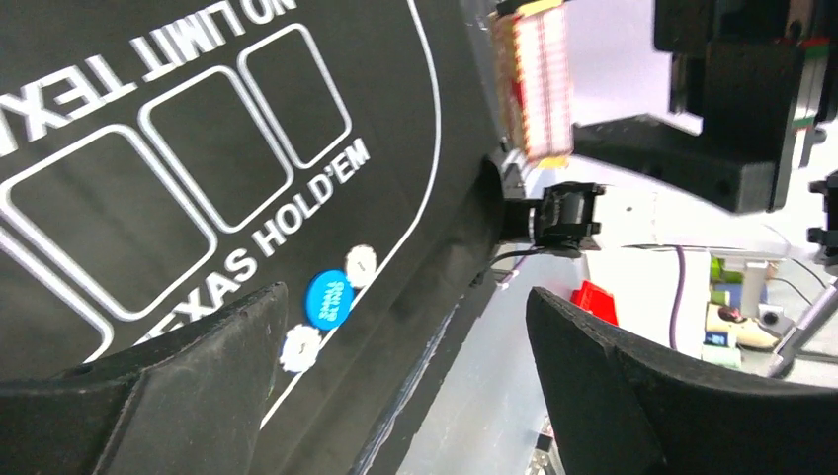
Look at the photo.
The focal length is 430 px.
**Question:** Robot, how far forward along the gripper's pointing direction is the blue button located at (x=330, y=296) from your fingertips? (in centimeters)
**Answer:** 11.3 cm.

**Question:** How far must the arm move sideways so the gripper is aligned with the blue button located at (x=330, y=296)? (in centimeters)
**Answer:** 6.5 cm to the left.

